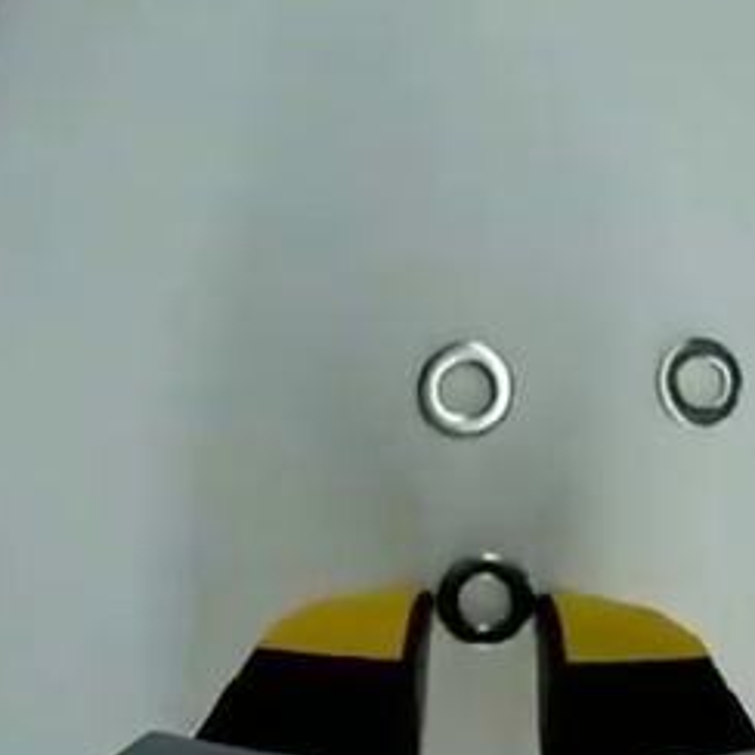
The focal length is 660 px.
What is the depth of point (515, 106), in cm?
14.6
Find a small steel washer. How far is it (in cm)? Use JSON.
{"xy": [700, 351], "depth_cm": 13.1}
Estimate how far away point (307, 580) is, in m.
0.12
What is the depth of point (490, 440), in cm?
12.7
